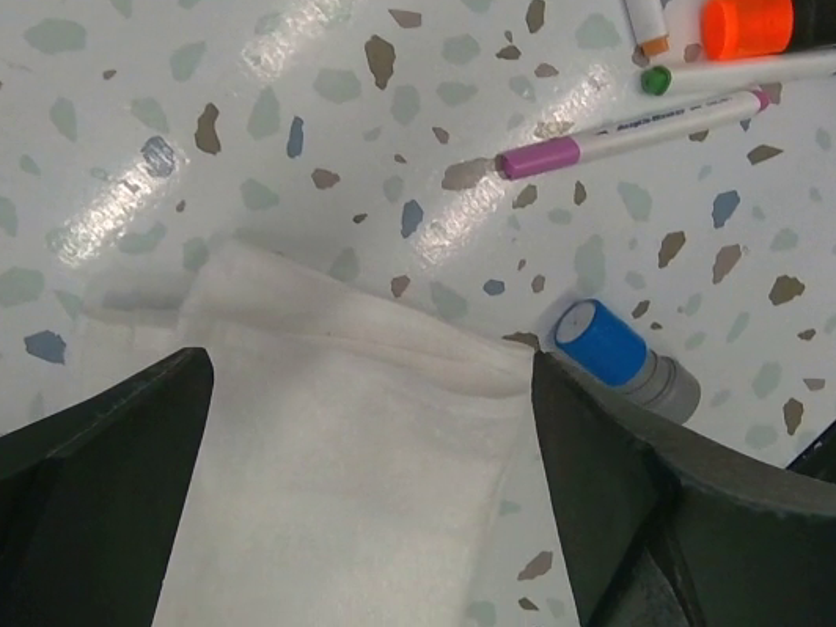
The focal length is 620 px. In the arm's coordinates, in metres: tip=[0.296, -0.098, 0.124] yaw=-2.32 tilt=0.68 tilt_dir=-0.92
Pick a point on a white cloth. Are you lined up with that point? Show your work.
White cloth: pixel (366, 418)
Spot straight below the gripper: (342, 268)
Gap right in the image: about 0.007 m
Gap up in the image: about -0.055 m
Image right, in the arm's axes = (cos(yaw), sin(yaw)) = (cos(-2.32), sin(-2.32)) = (-0.681, -0.732)
Image up, in the arm's axes = (-sin(yaw), cos(yaw)) = (0.732, -0.681)
Move = gap right * image right + gap up * image up = 0.007 * (-0.681, -0.732) + (-0.055) * (0.732, -0.681) = (-0.045, 0.032) m
Target = tip + move = (0.296, -0.098) + (-0.045, 0.032) = (0.251, -0.066) m
Length of the move = sqrt((-0.045)^2 + 0.032^2) = 0.055 m
Lined up (within 0.02 m)? 0.055 >= 0.02, so no
